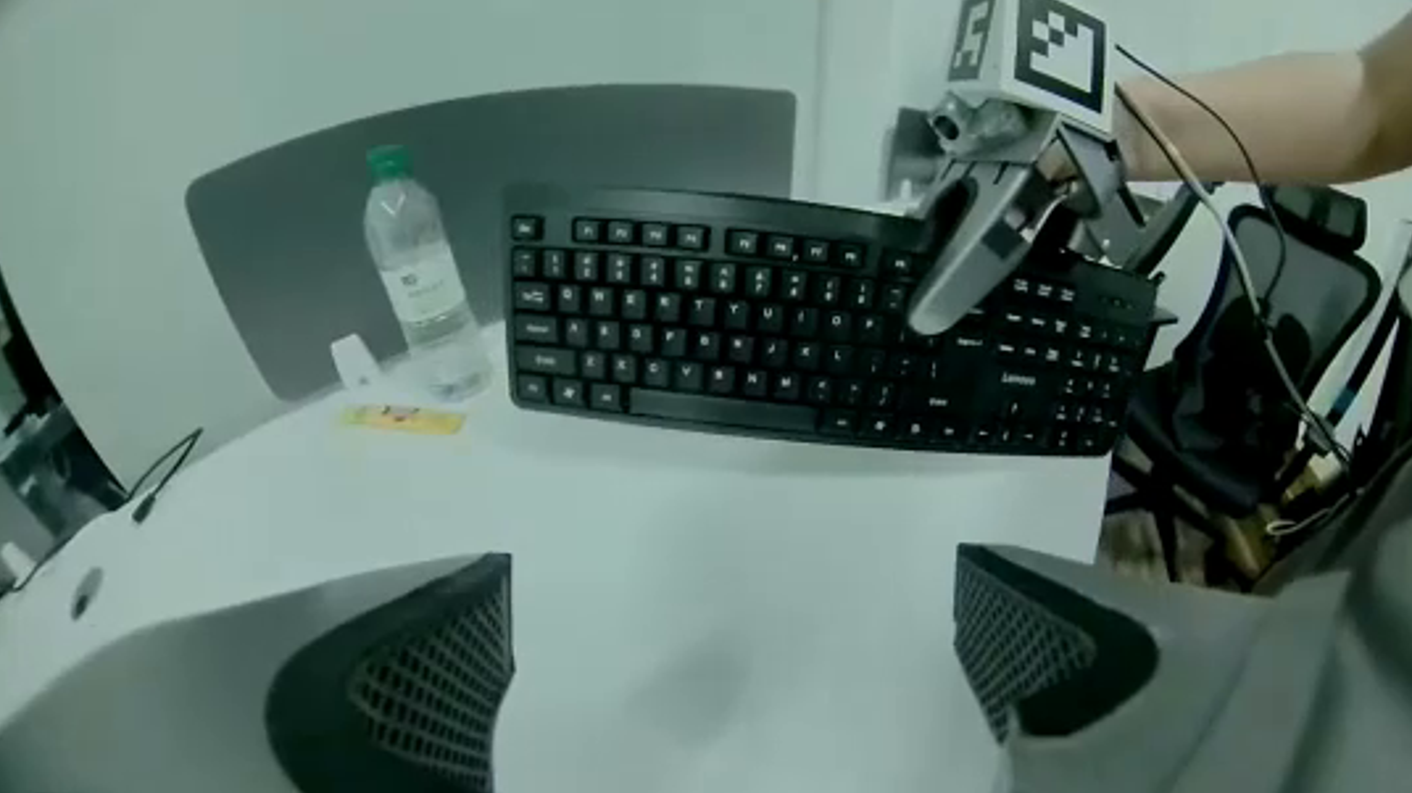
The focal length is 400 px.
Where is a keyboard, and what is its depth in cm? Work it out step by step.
Location: (688, 309)
Opposite edges: (809, 441), (834, 208)
Apparent size = √((834 - 809)² + (441 - 208)²) = 234 px
Physical size ≈ 13.4 cm
Depth = focal length × physical size / apparent size = 400 × 13.4 / 234 = 22.9 cm
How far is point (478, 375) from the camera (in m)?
0.330
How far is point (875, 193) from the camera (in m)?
1.038
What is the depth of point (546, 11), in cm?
49.5
